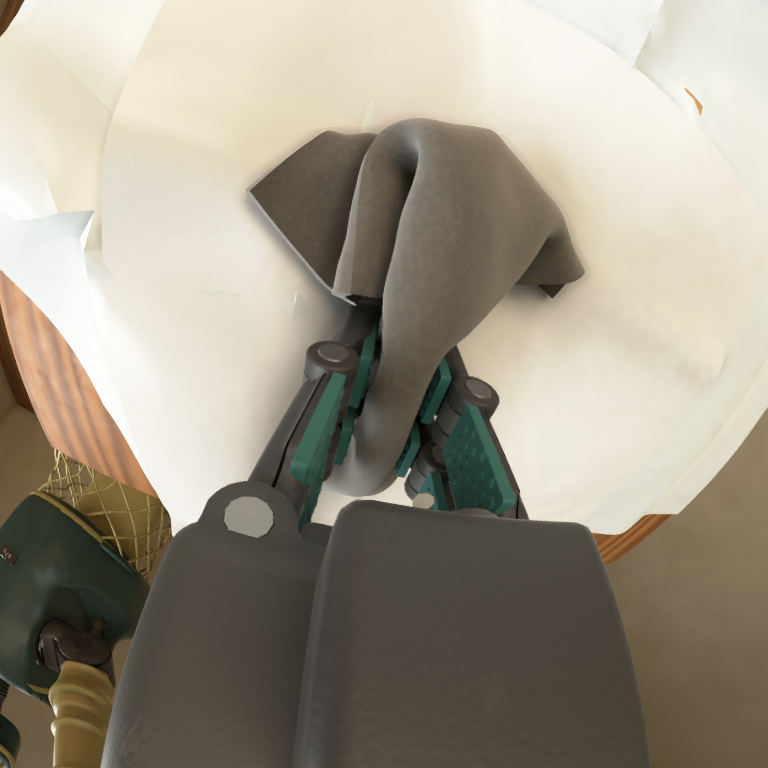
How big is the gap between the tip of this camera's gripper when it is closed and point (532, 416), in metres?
0.125

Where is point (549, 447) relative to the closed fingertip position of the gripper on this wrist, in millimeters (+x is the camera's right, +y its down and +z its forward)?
(124, 49, 88)

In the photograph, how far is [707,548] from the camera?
69.3 centimetres

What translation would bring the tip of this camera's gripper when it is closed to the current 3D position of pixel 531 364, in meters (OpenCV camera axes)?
(0.089, -0.011, 0.051)

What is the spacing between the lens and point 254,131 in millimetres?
76

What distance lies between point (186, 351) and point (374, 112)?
0.116m

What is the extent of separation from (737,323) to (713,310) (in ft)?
0.146

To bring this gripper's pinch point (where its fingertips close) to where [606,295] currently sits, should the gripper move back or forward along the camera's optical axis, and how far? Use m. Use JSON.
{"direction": "forward", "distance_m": 0.019}

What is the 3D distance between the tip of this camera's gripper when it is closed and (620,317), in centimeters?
14.9

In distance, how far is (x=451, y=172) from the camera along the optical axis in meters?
0.074

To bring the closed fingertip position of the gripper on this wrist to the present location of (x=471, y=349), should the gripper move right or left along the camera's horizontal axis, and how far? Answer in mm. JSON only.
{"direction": "right", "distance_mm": 47}

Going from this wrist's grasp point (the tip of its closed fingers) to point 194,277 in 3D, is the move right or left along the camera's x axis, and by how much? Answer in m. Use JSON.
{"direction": "left", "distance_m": 0.066}

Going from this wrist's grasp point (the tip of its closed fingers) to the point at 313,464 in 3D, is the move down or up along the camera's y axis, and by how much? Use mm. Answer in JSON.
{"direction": "down", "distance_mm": 17}

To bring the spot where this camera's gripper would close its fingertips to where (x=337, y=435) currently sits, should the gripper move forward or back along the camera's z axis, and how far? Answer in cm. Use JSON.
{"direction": "back", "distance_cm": 2.7}

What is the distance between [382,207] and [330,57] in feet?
0.221

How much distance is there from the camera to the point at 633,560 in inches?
40.82

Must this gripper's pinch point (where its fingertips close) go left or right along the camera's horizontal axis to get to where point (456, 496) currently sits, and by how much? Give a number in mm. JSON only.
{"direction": "right", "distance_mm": 19}

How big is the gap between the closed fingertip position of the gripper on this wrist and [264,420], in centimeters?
5.9

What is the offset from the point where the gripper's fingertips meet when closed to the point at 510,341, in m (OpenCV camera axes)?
(0.071, -0.024, 0.043)

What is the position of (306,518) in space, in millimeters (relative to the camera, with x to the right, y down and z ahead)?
(-22, 38, 87)
